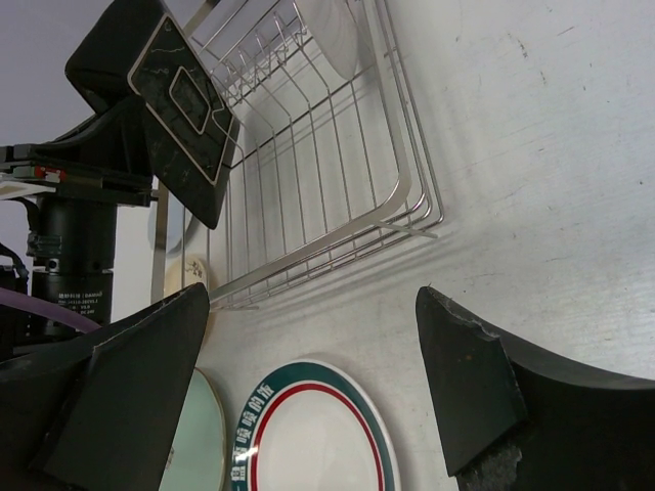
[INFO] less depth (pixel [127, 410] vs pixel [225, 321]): pixel [127, 410]
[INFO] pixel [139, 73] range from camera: 36.5cm
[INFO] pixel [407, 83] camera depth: 40.4cm
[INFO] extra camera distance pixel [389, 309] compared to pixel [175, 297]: 23.0cm
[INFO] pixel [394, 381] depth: 33.6cm
